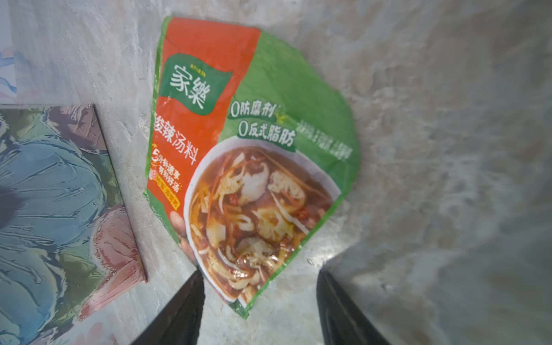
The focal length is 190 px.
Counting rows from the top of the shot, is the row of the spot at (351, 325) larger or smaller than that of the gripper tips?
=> Larger
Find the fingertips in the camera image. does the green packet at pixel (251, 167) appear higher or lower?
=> Higher
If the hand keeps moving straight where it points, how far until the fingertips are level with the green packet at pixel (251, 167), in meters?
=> 0.021 m
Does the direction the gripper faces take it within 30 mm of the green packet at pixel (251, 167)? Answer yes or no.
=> No
